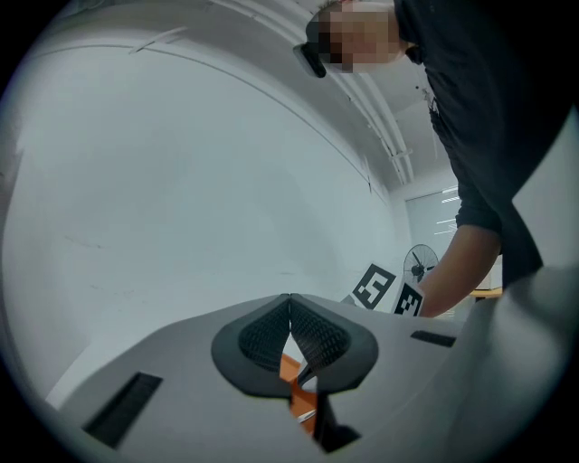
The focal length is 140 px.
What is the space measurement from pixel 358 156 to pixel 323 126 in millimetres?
718

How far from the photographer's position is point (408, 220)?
2.017 metres

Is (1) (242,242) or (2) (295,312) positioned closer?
(2) (295,312)

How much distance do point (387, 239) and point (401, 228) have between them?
76.7 cm

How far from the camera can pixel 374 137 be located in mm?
1966

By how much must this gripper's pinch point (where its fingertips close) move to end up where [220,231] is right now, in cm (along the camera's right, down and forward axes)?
(-24.8, -5.2, 32.5)

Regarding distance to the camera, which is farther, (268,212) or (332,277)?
(332,277)

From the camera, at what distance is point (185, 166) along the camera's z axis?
380 millimetres

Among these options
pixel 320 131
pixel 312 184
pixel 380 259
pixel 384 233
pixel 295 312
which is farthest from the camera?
pixel 384 233

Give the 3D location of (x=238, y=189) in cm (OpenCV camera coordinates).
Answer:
(-20.3, -16.0, 49.8)

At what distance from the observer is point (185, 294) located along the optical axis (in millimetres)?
335

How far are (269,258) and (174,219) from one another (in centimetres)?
36.1

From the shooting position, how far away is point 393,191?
2.284m

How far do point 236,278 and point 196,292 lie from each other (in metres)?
0.137

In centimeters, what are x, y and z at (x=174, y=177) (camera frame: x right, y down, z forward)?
(-38.6, -17.5, 35.4)

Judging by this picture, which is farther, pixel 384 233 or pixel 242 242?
pixel 384 233

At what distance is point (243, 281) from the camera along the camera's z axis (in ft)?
1.479

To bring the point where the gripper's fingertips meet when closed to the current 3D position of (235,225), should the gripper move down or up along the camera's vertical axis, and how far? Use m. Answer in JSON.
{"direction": "up", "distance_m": 0.071}

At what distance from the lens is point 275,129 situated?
2.209ft

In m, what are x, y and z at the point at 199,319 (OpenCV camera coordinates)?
(-0.056, 0.055, 0.065)

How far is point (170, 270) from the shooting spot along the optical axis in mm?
321

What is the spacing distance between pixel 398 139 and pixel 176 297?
2513 millimetres

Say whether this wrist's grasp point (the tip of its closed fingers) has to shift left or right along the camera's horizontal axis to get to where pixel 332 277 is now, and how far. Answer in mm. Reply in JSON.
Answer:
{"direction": "right", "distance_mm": 235}

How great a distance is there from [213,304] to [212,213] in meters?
0.301

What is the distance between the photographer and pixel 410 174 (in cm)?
191.6

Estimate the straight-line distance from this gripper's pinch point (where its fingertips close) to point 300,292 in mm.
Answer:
537

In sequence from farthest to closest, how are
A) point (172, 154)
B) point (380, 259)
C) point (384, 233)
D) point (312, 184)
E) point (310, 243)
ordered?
point (384, 233) > point (380, 259) > point (312, 184) > point (310, 243) > point (172, 154)
